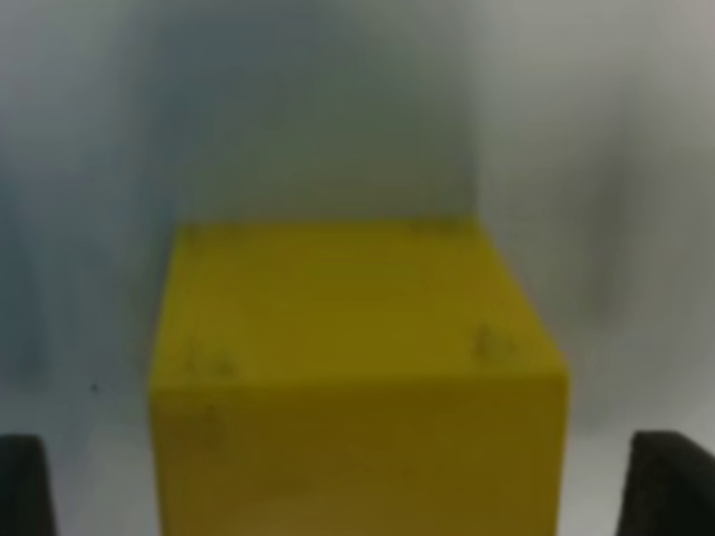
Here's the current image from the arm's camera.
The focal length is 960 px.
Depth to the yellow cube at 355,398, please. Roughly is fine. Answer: roughly 10 centimeters
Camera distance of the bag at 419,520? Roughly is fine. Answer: I can't spot any bag.
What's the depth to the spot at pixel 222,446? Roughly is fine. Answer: roughly 10 centimeters
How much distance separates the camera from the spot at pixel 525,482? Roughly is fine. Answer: roughly 11 centimeters
